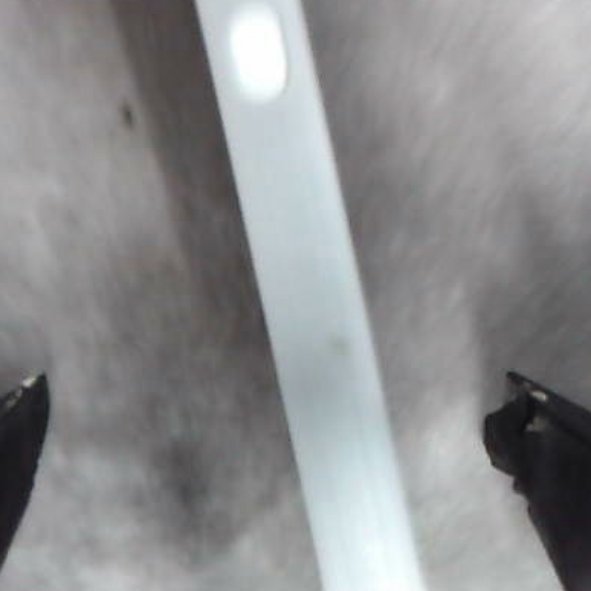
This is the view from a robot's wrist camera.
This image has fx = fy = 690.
Pointing the fingers straight at the pale handle located at column 295, row 275 calls for a shift of 0.1 inches to the right and 0.9 inches up.
Looking down the gripper's axis, the fingertips are behind the pale handle located at column 295, row 275 by 0.5 inches.
